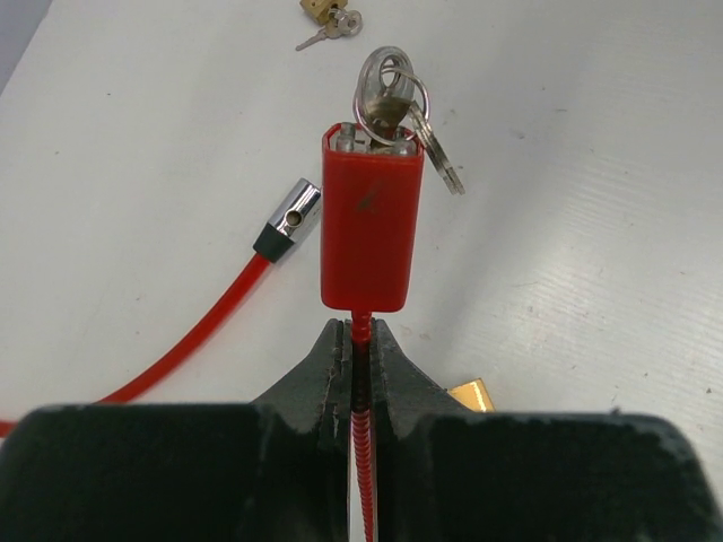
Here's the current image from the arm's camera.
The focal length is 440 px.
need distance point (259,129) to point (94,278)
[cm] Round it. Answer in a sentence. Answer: The distance separating point (259,129) and point (94,278) is roughly 19 centimeters.
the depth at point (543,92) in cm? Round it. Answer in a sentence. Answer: Point (543,92) has a depth from the camera of 29 centimeters.
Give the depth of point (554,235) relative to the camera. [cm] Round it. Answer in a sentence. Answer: Seen from the camera, point (554,235) lies at a depth of 27 centimeters.
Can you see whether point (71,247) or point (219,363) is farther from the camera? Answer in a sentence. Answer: Of point (71,247) and point (219,363), the camera is farther from point (71,247).
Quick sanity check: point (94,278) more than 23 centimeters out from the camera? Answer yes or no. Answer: yes
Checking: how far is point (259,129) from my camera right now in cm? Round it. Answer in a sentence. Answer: Seen from the camera, point (259,129) lies at a depth of 35 centimeters.
